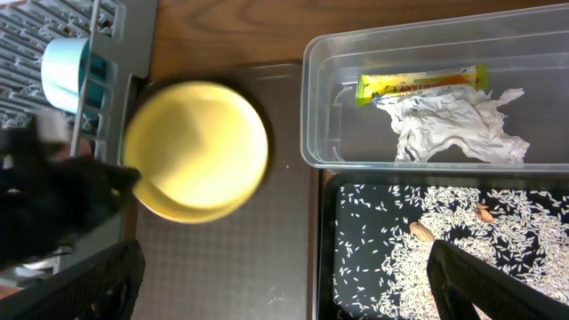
Compared with the jaws, is the yellow plate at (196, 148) on the left or the right?
[a] right
[b] left

b

How much reach is still needed along the approach axis to get level with the yellow plate?
[a] 598 millimeters
[b] 320 millimeters

b

